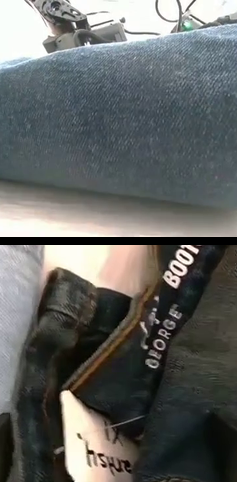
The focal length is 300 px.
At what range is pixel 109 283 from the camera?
12.5 centimetres

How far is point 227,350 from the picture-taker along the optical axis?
12.2cm

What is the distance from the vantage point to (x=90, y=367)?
12.1 cm

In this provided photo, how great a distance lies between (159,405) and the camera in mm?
118

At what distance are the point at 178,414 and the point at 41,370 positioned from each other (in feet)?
0.18

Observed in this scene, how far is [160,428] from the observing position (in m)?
0.12

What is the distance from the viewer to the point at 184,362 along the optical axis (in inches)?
4.77

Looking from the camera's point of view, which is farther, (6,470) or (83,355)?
(83,355)

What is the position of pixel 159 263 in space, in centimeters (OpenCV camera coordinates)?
(1.6, -4.1, 12.6)

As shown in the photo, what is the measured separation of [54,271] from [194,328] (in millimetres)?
60

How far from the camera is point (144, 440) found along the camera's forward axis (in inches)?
4.56

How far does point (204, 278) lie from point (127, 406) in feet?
0.21

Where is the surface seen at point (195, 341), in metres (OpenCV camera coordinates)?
(0.031, -0.009, 0.123)

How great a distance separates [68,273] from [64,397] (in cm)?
4.9

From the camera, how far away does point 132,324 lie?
0.12 m

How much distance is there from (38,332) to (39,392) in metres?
0.02

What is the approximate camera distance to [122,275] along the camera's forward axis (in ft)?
0.41

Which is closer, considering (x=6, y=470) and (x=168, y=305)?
(x=6, y=470)

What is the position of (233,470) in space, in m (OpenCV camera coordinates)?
(0.035, 0.033, 0.094)

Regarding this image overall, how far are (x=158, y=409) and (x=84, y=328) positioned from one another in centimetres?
4.5
